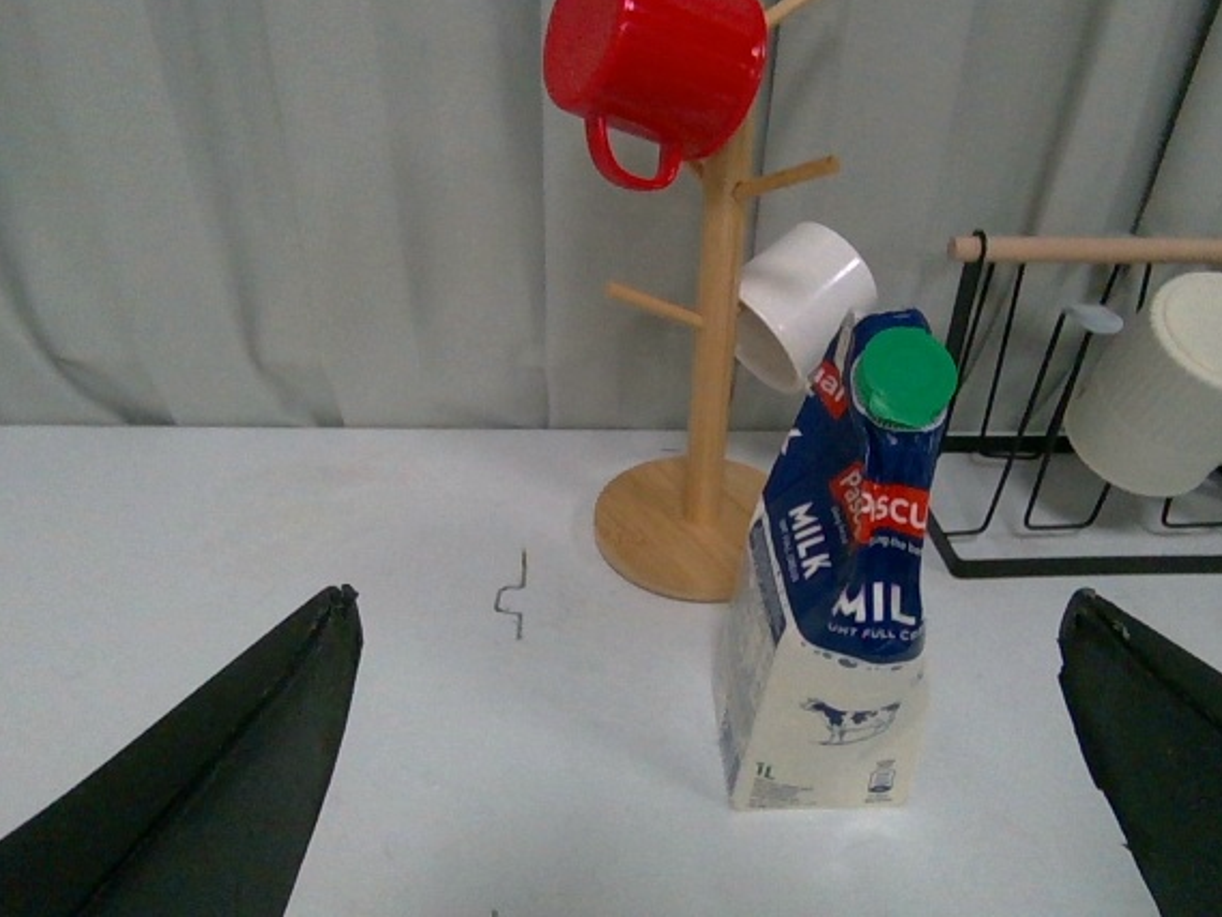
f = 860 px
**If the cup and the green cap located at column 905, row 370 swapped places, on which side of the cup would the green cap located at column 905, row 370 then be in the image, left or right?
Options: left | right**
left

**If you pan a magnifier downward starting at the photo's top edge, which of the green cap located at column 905, row 370 or the cup does it pass over first?
Options: the cup | the green cap**
the cup

**Does the green cap located at column 905, row 370 sit sideways between the cup and the image's right edge?
Options: no | yes**
yes

